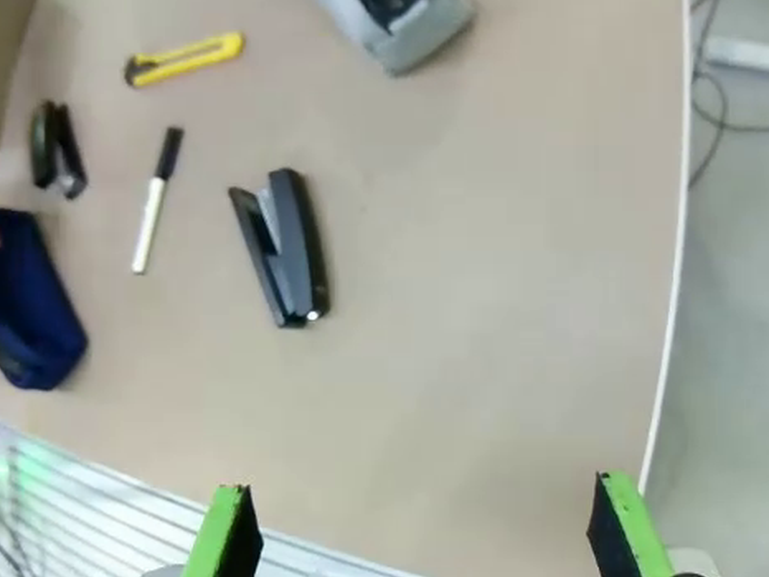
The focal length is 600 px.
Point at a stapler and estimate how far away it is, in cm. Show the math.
Pixel: (281, 244)
Endpoints: (252, 261), (319, 238)
Size in pixels = √((319 - 252)² + (261 - 238)²) = 71 px
Actual size ≈ 5.3 cm
Distance = focal length · actual size / size in pixels = 600 · 5.3 / 71 = 44.8 cm
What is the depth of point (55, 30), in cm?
59.2
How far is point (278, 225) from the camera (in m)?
0.44
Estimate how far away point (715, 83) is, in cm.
107.4
